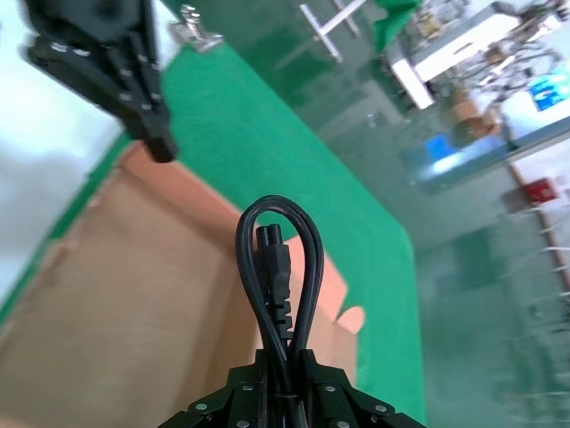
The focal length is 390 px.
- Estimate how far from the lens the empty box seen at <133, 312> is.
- 336 millimetres.
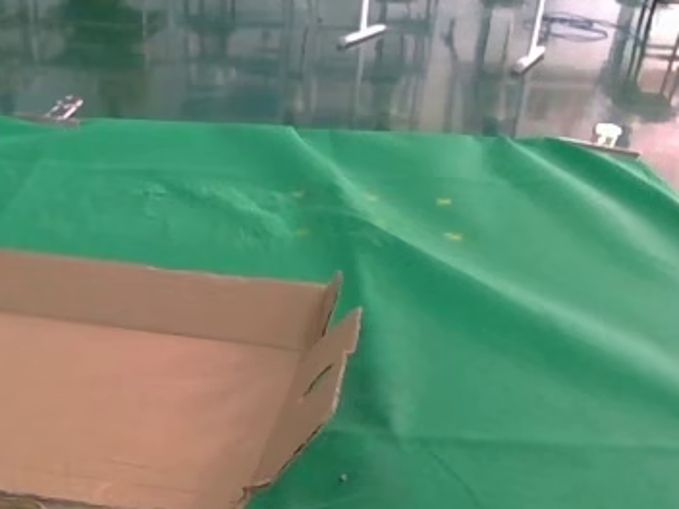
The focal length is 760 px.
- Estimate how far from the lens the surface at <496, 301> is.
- 474 millimetres.
